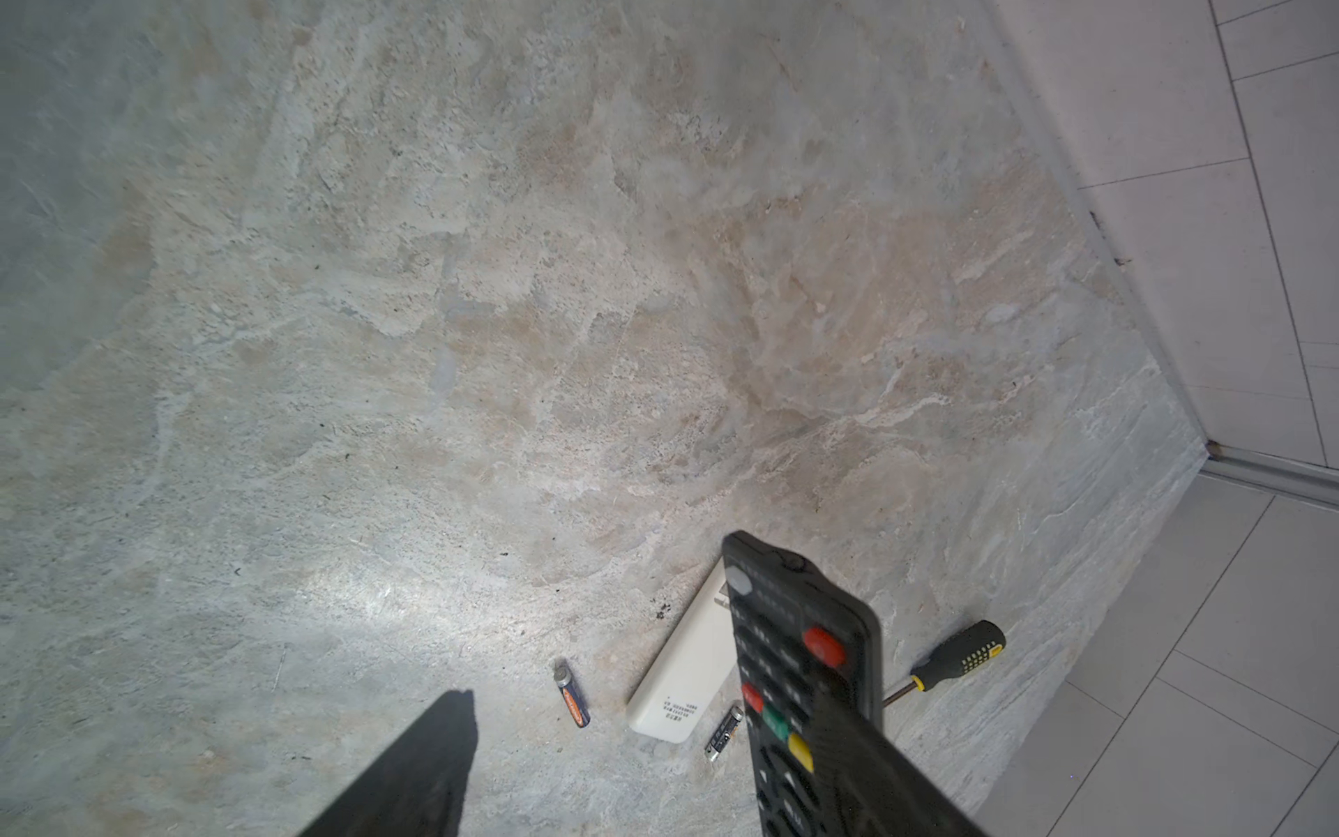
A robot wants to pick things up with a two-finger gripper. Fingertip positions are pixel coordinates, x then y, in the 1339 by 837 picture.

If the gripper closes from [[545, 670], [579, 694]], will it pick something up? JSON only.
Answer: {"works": false, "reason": "finger_hits_object"}

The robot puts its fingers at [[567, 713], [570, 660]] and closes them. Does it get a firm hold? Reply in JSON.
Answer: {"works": false, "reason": "finger_hits_object"}

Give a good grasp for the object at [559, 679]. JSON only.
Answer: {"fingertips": [[548, 708], [592, 681]]}

